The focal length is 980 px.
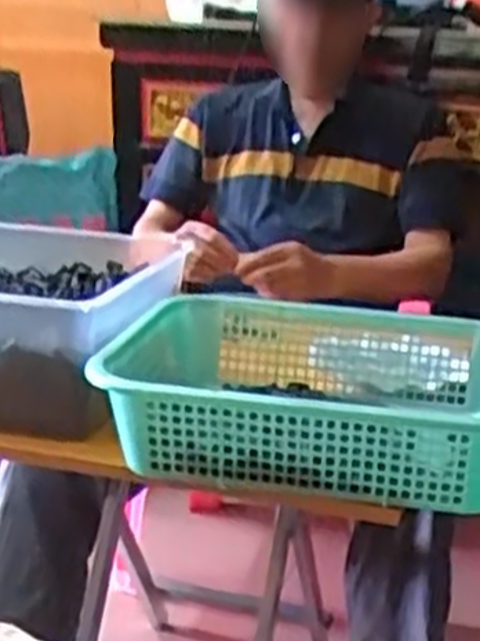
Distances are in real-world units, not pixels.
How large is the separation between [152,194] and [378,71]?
454mm

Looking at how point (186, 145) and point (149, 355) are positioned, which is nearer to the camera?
point (149, 355)

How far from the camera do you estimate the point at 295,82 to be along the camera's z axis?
161.2 cm

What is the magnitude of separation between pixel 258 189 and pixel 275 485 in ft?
2.755

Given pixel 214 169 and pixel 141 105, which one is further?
pixel 141 105

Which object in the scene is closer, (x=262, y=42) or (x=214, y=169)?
(x=214, y=169)

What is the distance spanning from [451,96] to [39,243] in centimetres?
96.0

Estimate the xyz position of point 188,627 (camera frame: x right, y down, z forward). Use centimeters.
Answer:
(-8.2, 48.2, 151.5)

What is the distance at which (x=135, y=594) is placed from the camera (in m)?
1.533

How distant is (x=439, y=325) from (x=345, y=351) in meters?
0.104

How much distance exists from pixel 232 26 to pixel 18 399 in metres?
1.122

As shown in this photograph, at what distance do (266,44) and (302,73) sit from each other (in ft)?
1.014

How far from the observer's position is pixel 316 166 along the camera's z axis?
1.585 m

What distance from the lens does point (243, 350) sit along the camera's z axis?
1.081 m

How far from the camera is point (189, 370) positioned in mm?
1055

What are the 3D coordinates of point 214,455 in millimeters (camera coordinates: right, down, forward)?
(-21, 114, 823)

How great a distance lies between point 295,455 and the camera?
808 millimetres

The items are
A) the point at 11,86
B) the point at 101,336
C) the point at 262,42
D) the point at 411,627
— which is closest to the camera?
the point at 101,336

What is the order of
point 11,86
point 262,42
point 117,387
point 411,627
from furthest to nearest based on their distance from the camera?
point 11,86, point 262,42, point 411,627, point 117,387

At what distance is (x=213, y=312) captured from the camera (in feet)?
3.480

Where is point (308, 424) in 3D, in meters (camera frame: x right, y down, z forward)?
(0.056, 0.085, 0.789)

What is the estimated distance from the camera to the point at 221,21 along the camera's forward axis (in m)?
1.853

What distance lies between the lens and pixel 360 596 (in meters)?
1.172
